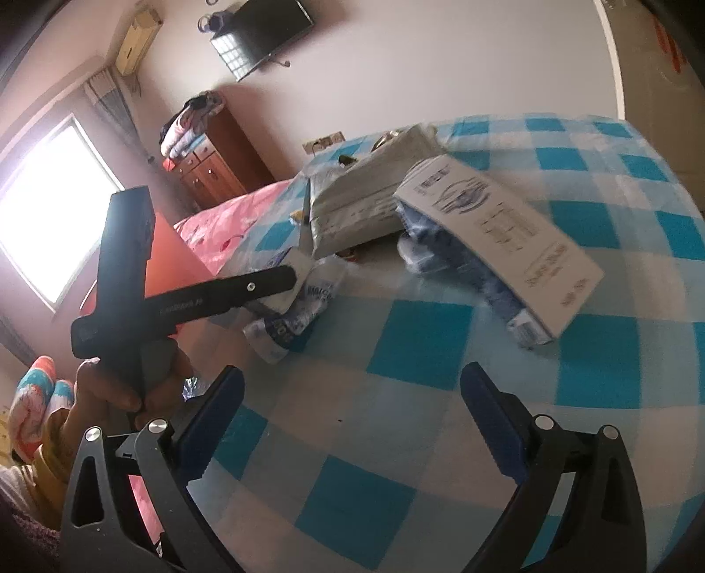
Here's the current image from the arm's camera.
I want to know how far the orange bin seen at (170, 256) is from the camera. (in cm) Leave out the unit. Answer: 32.3
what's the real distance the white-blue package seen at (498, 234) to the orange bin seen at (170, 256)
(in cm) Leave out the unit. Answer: 39.5
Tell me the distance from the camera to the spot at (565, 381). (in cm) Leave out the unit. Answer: 10.4
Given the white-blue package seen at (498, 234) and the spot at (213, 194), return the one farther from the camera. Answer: spot at (213, 194)
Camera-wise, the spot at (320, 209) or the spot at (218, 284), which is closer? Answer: spot at (218, 284)
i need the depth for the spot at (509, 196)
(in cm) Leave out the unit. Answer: 13.4
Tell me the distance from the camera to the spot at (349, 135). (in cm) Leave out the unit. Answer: 149.3
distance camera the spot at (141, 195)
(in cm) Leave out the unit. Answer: 13.4
